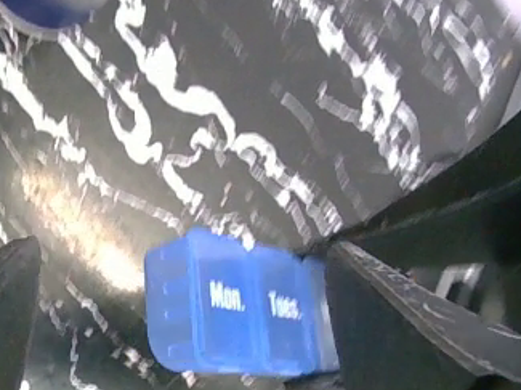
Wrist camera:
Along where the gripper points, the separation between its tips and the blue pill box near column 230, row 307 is 0.007 m.
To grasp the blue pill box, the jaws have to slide right.
